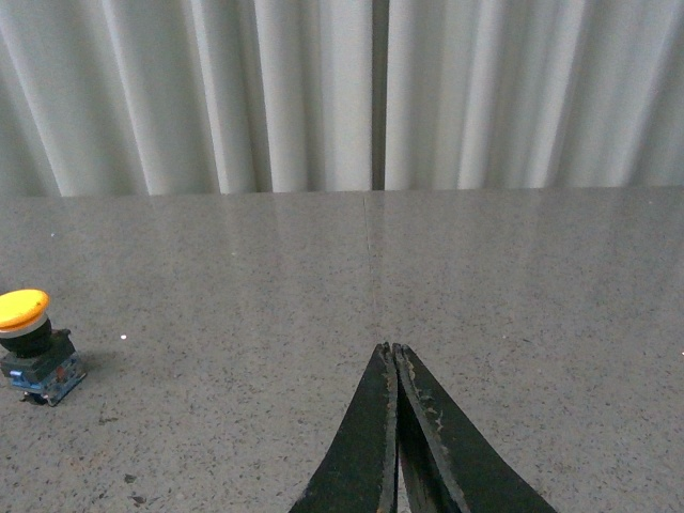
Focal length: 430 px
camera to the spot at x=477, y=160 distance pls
Approx. 0.658 m.
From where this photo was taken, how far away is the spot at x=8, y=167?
Approx. 0.664 m.
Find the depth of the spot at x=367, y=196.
Approx. 0.646 m.
